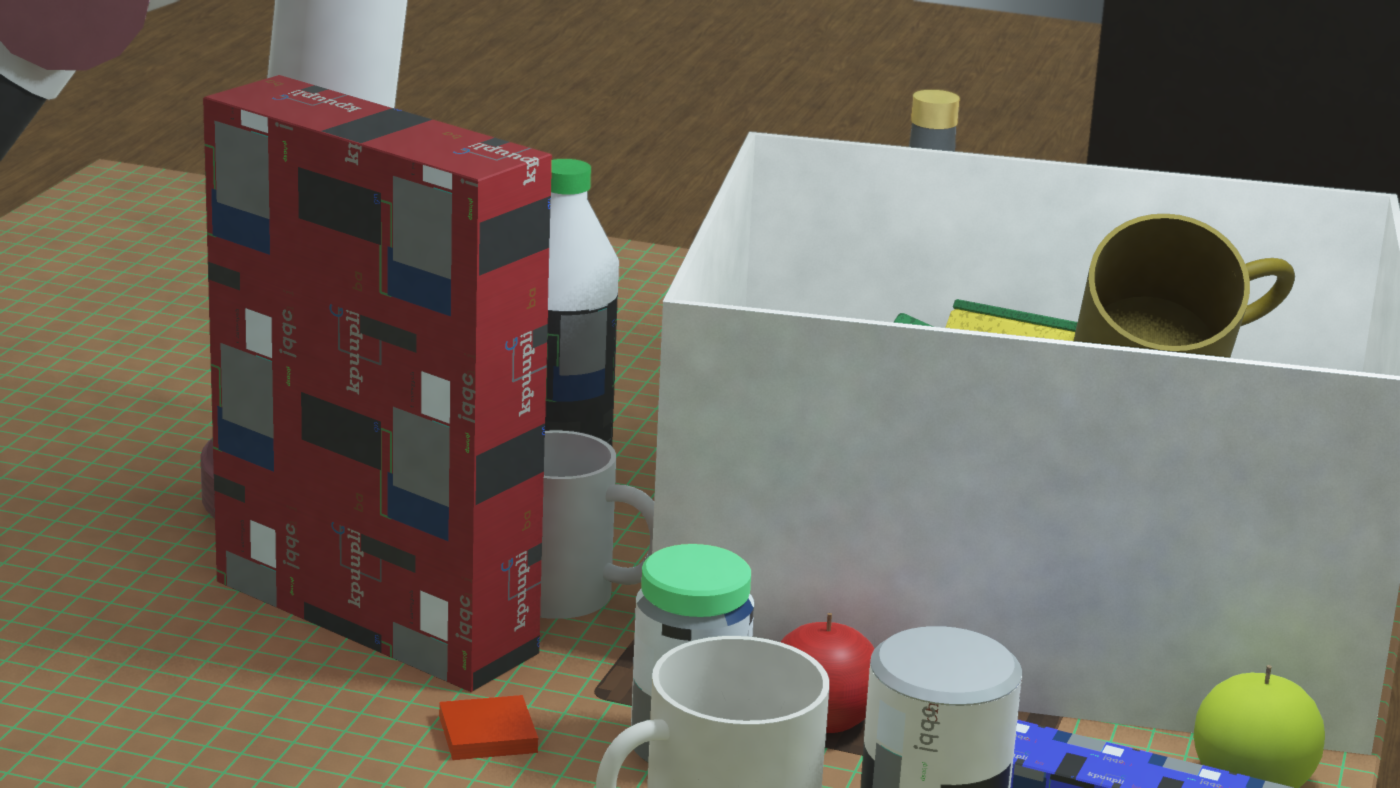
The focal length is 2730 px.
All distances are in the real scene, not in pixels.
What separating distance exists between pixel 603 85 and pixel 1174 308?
398.2 centimetres

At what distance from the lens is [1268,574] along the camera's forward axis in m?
1.450

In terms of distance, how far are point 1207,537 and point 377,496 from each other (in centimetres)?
44.9

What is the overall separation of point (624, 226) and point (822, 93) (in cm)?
90.8

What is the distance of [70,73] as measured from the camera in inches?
63.10

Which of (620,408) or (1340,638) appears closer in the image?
(1340,638)

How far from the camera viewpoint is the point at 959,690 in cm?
130.4

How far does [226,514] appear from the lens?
1579mm

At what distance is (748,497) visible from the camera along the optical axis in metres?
1.485

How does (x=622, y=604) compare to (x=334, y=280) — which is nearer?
(x=334, y=280)

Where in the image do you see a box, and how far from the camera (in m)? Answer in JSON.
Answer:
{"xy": [379, 373], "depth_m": 1.466}

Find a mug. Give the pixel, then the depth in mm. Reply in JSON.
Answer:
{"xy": [1174, 288], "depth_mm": 1545}

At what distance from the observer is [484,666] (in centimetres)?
150.2

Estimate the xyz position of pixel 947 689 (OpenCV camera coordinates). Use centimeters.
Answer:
(11.8, 14.1, 130.4)

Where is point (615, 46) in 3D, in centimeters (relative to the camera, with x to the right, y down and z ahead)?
(-17.7, -72.9, 572.5)

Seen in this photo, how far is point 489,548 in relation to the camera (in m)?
1.475

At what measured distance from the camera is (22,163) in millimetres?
4880

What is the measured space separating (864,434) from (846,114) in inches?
155.69
